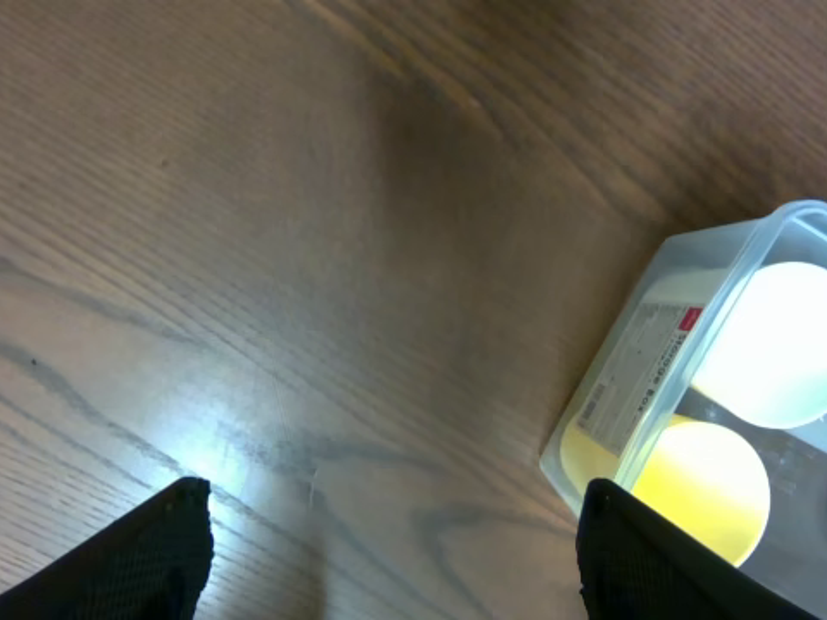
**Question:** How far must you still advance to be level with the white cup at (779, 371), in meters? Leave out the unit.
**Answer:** 0.142

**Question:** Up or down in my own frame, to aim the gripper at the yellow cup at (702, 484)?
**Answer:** down

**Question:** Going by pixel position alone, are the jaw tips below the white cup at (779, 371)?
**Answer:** Yes

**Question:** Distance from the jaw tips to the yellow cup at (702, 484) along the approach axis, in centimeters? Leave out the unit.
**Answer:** 12.4

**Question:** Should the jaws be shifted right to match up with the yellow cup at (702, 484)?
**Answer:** Yes

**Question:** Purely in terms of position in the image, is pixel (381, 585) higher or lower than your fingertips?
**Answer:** Lower

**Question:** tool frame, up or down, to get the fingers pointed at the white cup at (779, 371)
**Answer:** down

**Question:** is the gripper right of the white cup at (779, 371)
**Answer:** No

